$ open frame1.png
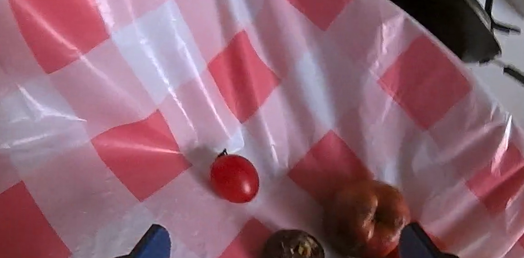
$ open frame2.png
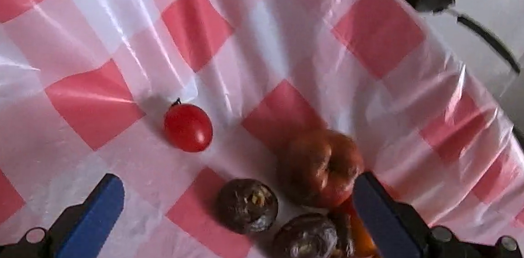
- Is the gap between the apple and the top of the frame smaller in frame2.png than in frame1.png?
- yes
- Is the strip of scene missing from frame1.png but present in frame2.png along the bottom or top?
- bottom
